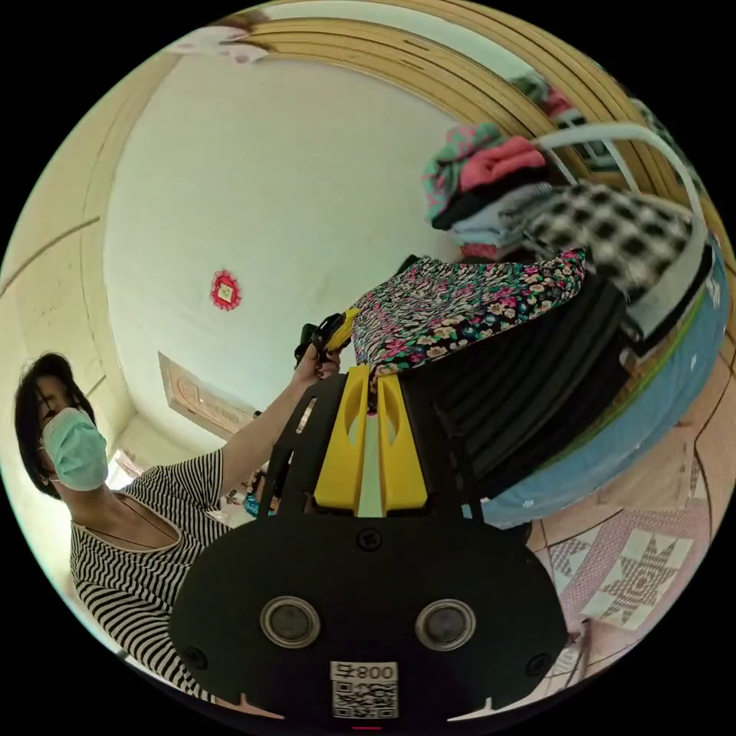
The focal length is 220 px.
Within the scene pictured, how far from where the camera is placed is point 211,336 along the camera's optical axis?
4.247 feet

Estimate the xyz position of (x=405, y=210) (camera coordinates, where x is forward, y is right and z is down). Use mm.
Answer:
(797, 153, -731)

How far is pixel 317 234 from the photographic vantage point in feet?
2.910

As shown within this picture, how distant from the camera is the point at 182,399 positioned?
6.229 feet

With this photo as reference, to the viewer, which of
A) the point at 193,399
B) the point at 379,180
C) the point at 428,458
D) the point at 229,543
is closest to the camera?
the point at 229,543

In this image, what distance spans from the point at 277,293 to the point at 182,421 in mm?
2332

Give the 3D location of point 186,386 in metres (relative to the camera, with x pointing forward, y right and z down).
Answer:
(1.723, -1.859, 0.114)

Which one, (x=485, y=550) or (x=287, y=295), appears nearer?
(x=485, y=550)

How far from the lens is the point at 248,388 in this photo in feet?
5.281

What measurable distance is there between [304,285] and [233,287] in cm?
45.2

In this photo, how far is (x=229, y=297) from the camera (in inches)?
43.26

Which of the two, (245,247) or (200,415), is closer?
(245,247)

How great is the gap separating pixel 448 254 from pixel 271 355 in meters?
1.217

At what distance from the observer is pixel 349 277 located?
3.353 ft

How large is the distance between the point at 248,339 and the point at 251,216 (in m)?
0.760

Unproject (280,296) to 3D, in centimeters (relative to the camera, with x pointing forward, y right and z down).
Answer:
(109.6, -50.0, -43.5)

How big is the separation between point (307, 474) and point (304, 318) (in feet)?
4.015

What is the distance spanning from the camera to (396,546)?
0.043m

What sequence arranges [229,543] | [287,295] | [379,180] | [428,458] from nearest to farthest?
[229,543], [428,458], [379,180], [287,295]

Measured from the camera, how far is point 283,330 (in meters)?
1.238

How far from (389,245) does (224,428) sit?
8.163ft

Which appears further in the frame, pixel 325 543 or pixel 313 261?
pixel 313 261

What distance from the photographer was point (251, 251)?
92.7cm
